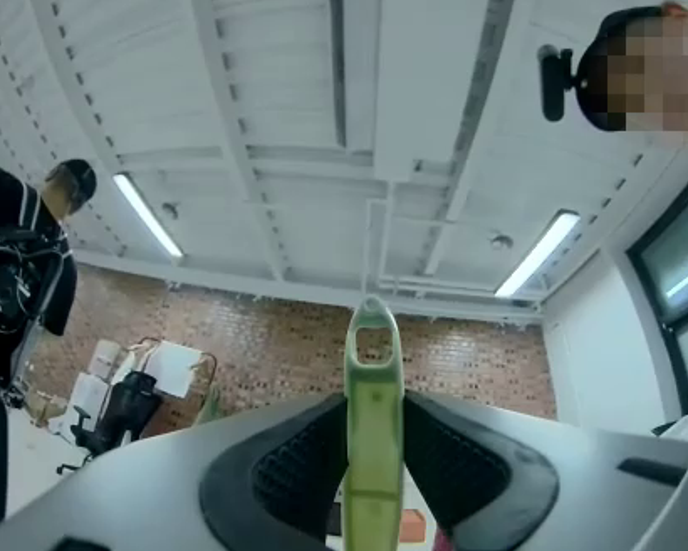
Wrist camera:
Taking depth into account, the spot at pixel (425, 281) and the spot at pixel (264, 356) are 6.4 ft apart.
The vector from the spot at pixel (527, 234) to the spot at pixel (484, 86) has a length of 5.2 ft.
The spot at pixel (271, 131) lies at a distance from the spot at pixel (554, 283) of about 11.0 ft.
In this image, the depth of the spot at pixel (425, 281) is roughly 8.7 ft.
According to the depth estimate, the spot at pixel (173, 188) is 8.1 ft from the camera.
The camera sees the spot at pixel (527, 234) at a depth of 7.0 ft.
